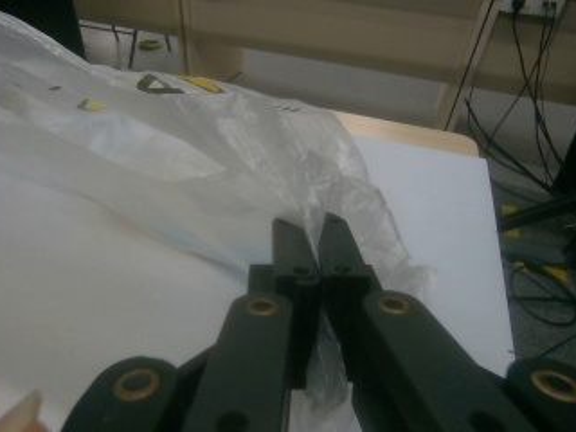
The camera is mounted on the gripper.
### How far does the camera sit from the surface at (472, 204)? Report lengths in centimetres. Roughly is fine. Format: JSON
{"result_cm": 38}

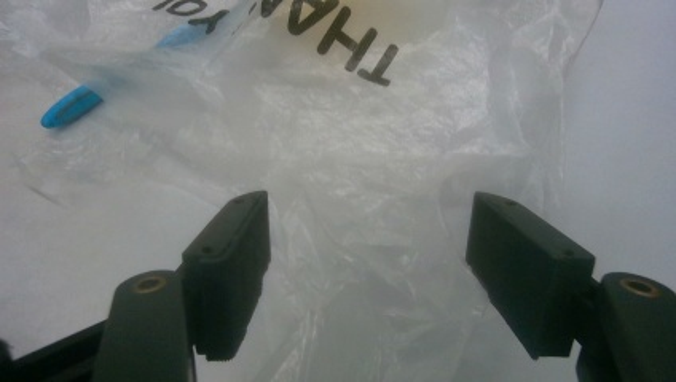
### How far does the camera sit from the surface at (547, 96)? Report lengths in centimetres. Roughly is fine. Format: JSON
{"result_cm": 20}

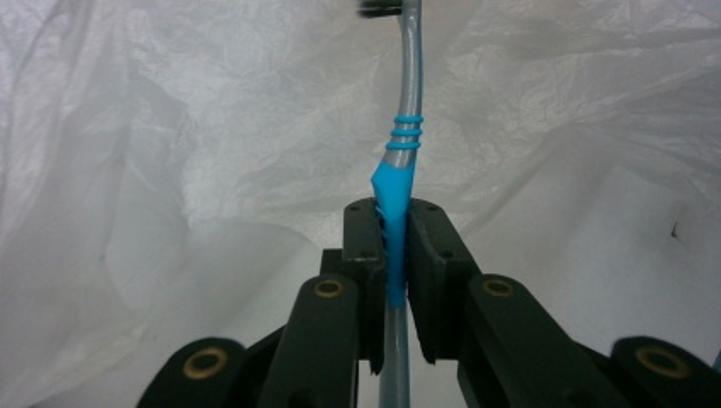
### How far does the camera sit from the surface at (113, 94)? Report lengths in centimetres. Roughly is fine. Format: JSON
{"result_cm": 22}

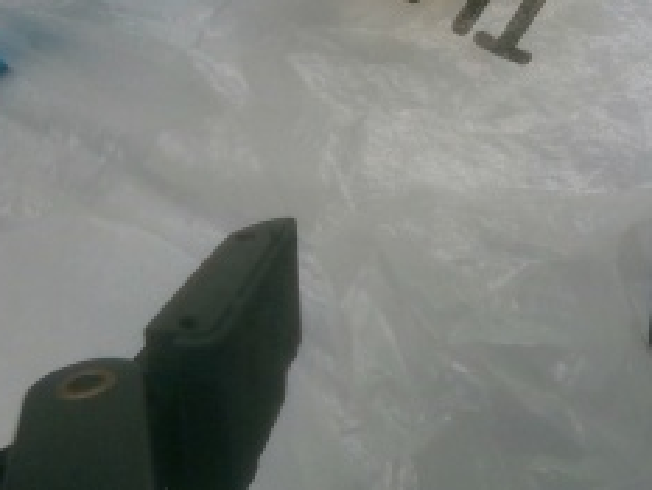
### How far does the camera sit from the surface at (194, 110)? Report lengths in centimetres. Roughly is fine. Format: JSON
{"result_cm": 20}

